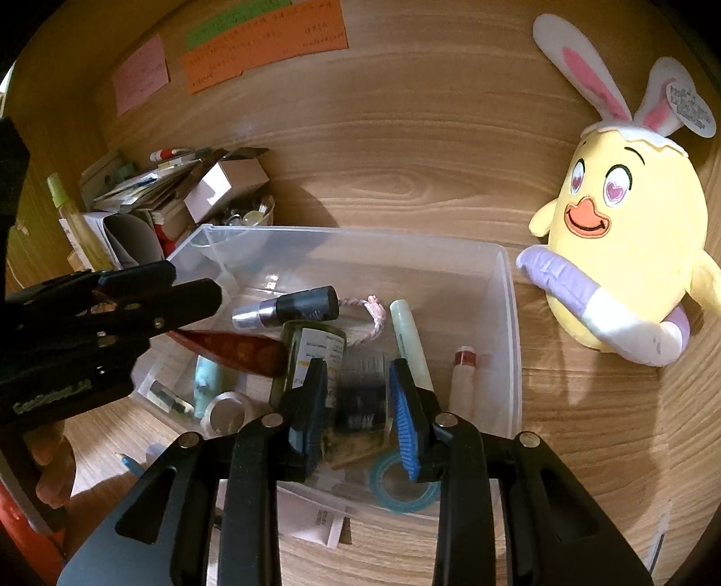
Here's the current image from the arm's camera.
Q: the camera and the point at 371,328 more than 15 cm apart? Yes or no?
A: yes
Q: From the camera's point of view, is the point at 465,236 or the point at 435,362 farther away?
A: the point at 465,236
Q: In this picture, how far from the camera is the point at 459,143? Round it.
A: 22 cm
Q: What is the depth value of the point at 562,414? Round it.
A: 14 cm
